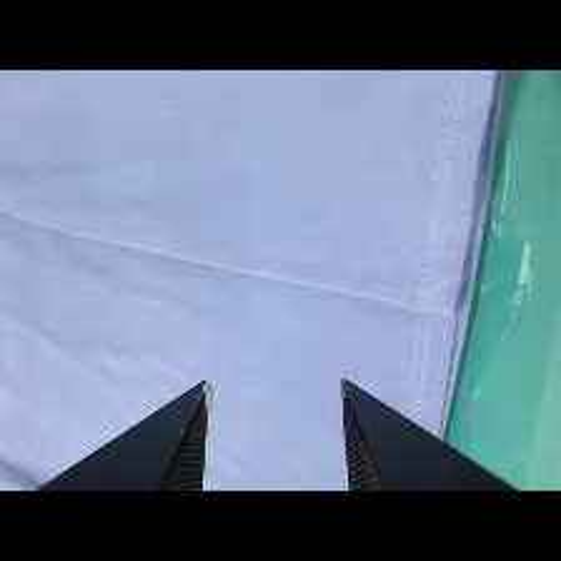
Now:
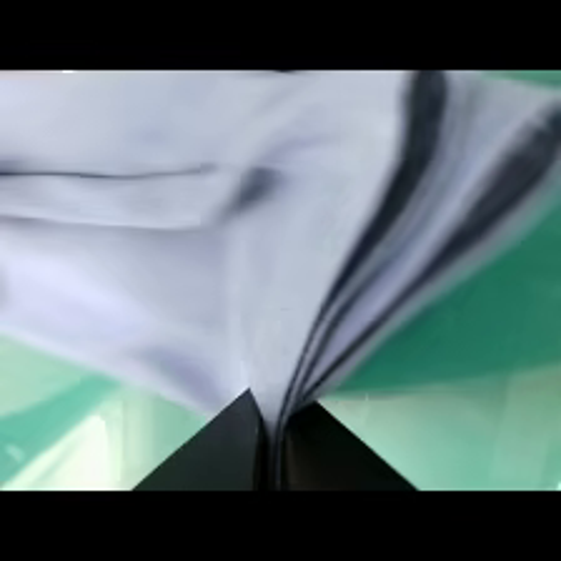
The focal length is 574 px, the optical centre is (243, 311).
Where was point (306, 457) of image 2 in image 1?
on the gripper
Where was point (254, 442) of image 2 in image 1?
on the gripper
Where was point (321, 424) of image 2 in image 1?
on the gripper
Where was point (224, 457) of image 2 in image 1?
on the gripper
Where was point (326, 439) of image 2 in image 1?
on the gripper
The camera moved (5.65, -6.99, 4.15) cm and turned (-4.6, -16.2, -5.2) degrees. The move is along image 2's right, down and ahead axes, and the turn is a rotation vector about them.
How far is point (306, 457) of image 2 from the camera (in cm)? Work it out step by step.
In image 1: it moves with the camera, so can't triangulate
Estimated depth ≈ 11.8 cm
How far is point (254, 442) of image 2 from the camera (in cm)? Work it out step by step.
In image 1: it moves with the camera, so can't triangulate
Estimated depth ≈ 12.5 cm
